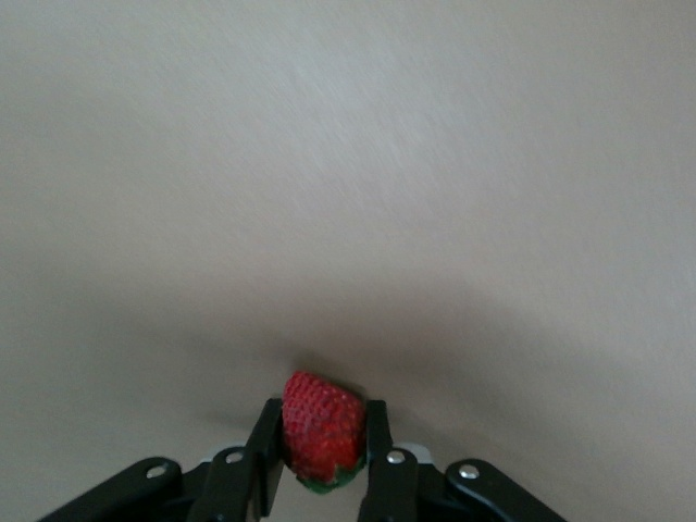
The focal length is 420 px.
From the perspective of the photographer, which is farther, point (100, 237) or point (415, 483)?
point (100, 237)

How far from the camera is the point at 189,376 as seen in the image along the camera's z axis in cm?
16.6

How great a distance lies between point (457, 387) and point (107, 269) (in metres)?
0.143

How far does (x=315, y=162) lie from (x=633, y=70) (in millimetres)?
113

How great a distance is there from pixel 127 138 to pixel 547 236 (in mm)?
159

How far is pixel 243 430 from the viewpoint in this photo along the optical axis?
167 millimetres

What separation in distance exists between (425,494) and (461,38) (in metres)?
0.145

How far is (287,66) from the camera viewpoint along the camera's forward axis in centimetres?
15.2

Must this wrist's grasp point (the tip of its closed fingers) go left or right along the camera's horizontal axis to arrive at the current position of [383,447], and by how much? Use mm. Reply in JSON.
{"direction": "right", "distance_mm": 20}

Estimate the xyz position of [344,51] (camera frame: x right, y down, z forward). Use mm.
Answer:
(-3, -76, 150)

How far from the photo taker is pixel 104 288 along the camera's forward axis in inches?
6.50

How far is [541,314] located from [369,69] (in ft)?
0.355

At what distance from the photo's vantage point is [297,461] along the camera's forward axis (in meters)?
0.132

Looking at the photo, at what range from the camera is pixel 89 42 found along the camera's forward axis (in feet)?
0.511

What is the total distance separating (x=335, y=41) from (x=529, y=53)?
0.068m

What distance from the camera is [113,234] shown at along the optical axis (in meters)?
0.163

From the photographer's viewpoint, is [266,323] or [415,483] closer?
[415,483]

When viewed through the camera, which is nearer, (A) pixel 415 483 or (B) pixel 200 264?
(A) pixel 415 483

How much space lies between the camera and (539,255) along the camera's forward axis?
151 mm

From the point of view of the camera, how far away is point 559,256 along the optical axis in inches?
5.91

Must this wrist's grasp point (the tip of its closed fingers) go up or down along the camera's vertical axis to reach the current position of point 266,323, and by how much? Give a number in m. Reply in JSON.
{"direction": "up", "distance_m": 0.040}

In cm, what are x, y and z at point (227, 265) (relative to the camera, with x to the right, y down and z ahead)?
(-4.7, 0.0, 16.1)

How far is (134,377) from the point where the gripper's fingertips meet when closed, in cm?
7.9

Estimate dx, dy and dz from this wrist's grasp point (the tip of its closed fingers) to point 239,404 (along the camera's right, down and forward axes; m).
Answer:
(-0.034, -0.008, 0.002)

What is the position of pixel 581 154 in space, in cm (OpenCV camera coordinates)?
(8.0, -3.9, 14.6)
